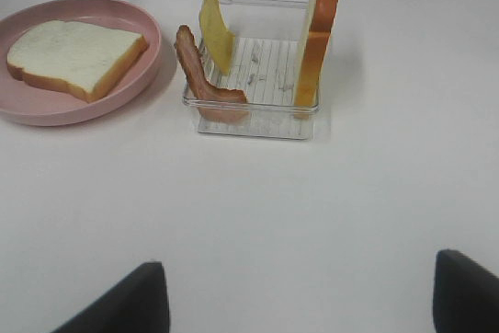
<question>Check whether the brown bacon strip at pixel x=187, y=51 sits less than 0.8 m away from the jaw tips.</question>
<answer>yes</answer>
